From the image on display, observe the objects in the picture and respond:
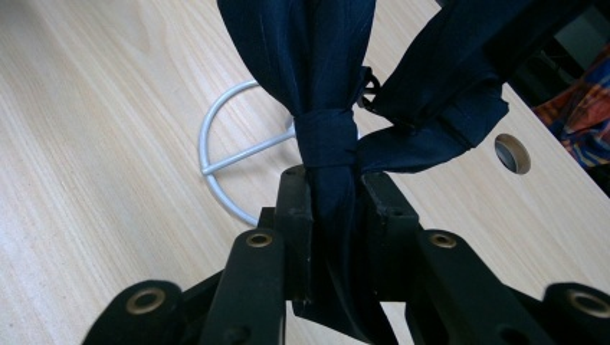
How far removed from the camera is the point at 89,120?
216 millimetres

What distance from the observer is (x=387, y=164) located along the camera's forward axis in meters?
0.100

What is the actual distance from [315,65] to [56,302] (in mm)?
195

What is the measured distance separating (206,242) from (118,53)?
164 millimetres

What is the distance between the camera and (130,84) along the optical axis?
0.235m

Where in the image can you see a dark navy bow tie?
[338,108]

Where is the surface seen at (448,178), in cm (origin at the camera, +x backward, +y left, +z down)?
(-29.6, -13.6, 0.6)

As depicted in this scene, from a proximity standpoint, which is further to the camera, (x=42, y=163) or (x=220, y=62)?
(x=220, y=62)

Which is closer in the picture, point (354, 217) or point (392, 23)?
point (354, 217)

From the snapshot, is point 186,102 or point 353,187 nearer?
point 353,187

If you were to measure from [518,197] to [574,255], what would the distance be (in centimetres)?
7.7

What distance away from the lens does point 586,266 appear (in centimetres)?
30.8

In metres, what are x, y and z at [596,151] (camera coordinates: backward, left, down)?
(-0.692, -0.650, -0.046)

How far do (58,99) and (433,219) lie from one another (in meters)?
0.304

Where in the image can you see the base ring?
(238, 154)

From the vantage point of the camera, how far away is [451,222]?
0.278 meters

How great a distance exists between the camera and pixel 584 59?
47.09 inches

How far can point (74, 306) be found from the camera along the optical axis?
17.4 centimetres

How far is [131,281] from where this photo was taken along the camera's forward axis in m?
0.187
